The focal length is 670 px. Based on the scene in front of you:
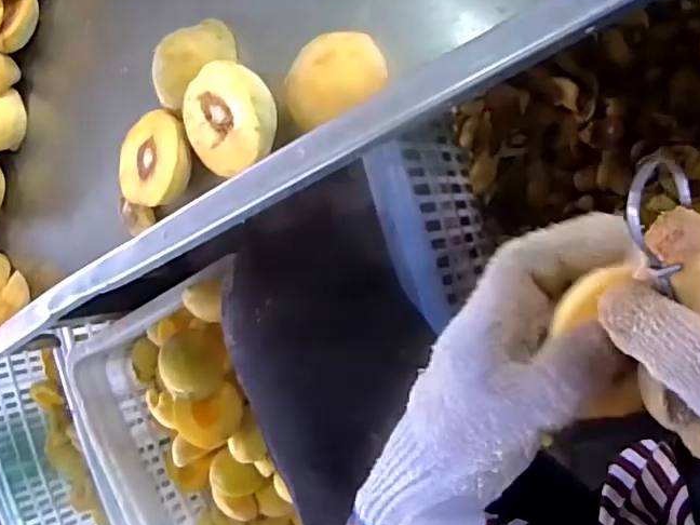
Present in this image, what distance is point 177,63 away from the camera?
42.1 cm

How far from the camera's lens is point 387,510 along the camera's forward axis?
278 millimetres

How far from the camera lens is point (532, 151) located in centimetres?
65.3

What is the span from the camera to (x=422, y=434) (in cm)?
27.2

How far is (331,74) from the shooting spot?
0.380 m

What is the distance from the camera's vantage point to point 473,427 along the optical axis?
0.253m
